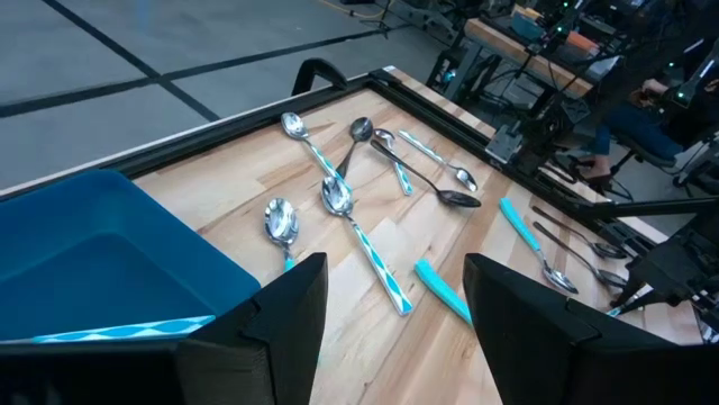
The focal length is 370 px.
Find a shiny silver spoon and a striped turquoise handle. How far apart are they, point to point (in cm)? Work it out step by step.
Shiny silver spoon: pixel (281, 218), depth ≈ 40.7 cm
Striped turquoise handle: pixel (400, 302), depth ≈ 39.4 cm
Difference in the image plane ≈ 15.9 cm
Depth difference = 40.7 − 39.4 = 1.3 cm
Distance = √(difference in the image plane² + depth difference²) = √(15.9² + 1.3²) = 16.0 cm
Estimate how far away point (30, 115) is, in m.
1.489
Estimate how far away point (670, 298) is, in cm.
43.4
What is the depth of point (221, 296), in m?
0.310
